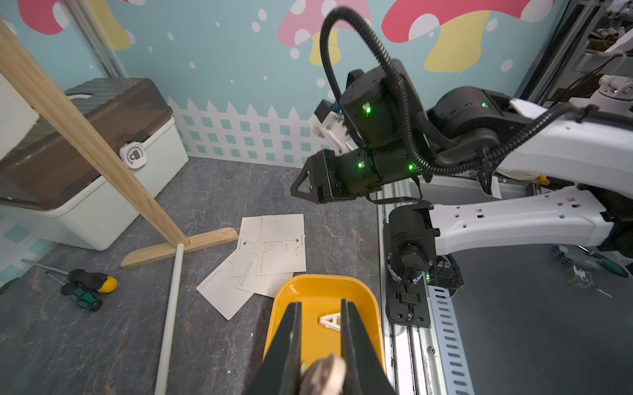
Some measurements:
1. Tell me which of the yellow plastic tray at pixel column 318, row 291 and the spot at column 224, row 57 is more distant from the lens.
Probably the spot at column 224, row 57.
2. From the camera, how far is the spot at column 162, row 286 in meters?
Roughly 0.424 m.
3. Estimate the camera's range to the spot at column 133, row 381. Use meters.
It's 0.328 m away.
